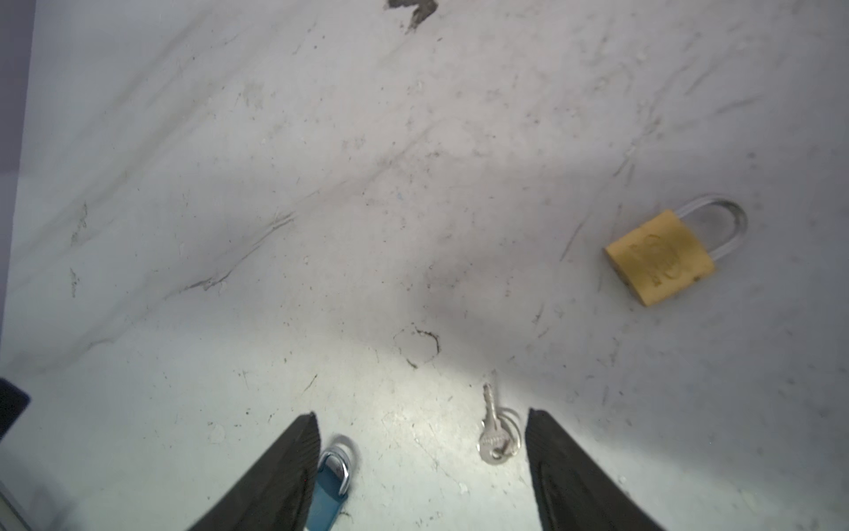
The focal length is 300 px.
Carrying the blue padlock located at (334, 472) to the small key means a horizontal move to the right in the frame.
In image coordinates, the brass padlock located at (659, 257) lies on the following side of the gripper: right.
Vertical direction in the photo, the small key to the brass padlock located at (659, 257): up.
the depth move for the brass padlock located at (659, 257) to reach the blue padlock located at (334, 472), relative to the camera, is farther
